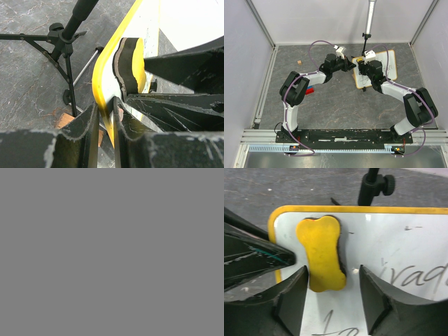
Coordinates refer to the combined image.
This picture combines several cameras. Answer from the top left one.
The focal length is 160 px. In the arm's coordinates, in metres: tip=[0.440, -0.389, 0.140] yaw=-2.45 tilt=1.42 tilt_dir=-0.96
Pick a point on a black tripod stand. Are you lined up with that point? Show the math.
Black tripod stand: at (67, 33)
Going straight down, the gripper lands at: (106, 100)
Gap right in the image ~ -0.039 m
Gap up in the image ~ 0.101 m
Image right, in the arm's axes = (cos(yaw), sin(yaw)) = (cos(-2.45), sin(-2.45)) = (-0.770, -0.638)
Image up, in the arm's axes = (-sin(yaw), cos(yaw)) = (0.638, -0.770)
Move = gap right * image right + gap up * image up = -0.039 * (-0.770, -0.638) + 0.101 * (0.638, -0.770) = (0.094, -0.053) m
New position = tip + move = (0.440, -0.389) + (0.094, -0.053) = (0.534, -0.442) m
Length of the move = sqrt(0.094**2 + (-0.053)**2) = 0.108 m
Lined up (within 0.02 m)? 0.108 >= 0.02, so no
